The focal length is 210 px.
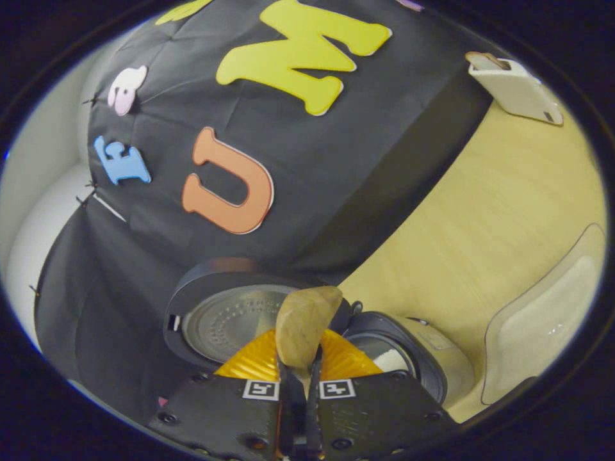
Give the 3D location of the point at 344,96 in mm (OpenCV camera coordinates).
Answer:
(89, -347, 381)

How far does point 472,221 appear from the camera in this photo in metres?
0.348

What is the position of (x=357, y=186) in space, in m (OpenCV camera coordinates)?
(0.132, -0.134, 0.538)

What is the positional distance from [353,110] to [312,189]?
260mm

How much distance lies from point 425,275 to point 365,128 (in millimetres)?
402

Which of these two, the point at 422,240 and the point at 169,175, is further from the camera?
the point at 169,175

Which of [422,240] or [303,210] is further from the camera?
[303,210]

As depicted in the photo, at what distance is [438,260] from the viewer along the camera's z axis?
15.51 inches

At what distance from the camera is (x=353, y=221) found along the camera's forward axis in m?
0.616

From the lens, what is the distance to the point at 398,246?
53.9 centimetres

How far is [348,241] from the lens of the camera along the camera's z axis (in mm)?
666

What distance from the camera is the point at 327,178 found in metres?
0.532

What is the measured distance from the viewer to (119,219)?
0.630 metres

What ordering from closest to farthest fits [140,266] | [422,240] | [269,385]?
1. [269,385]
2. [422,240]
3. [140,266]

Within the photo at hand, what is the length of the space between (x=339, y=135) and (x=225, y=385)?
0.524 meters

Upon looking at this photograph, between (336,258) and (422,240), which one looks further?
(336,258)

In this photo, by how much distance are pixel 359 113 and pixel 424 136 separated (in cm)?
17.5

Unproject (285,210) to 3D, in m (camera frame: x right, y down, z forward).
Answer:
(-0.063, -0.066, 0.606)

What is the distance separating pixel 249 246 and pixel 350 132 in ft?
1.677

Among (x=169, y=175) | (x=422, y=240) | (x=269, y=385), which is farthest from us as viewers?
(x=169, y=175)

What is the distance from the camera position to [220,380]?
0.056 metres

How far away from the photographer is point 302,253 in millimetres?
719

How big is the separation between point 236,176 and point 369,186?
0.361 meters
